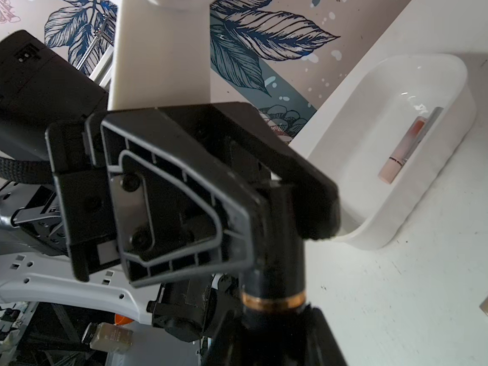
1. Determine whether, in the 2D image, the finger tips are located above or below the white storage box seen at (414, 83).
Below.
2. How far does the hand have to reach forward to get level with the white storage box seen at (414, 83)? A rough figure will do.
35 centimetres.
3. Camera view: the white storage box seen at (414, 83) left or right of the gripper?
Right.
